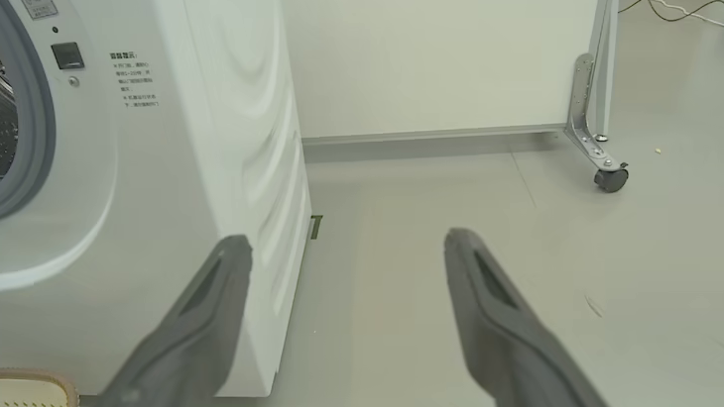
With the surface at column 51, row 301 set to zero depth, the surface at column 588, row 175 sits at 506 mm.
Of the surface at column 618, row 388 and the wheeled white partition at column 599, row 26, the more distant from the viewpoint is the wheeled white partition at column 599, row 26.
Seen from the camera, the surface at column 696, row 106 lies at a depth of 1272 mm.
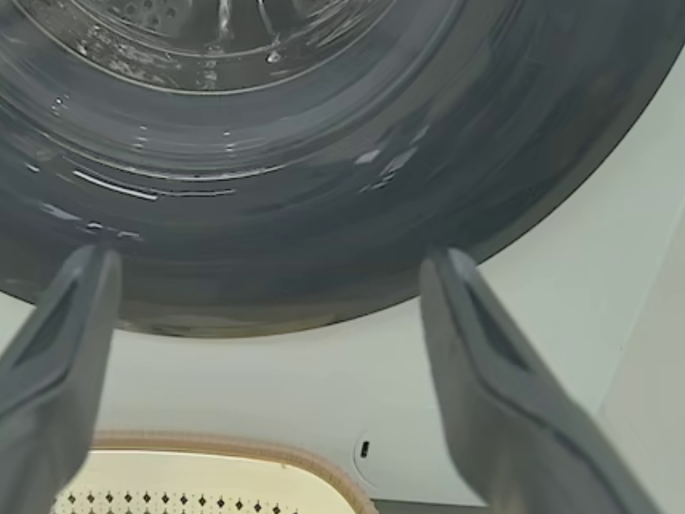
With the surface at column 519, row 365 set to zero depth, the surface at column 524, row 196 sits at 321 mm.
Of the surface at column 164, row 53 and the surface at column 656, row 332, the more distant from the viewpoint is the surface at column 656, row 332.
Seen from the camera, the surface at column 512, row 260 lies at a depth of 486 mm.
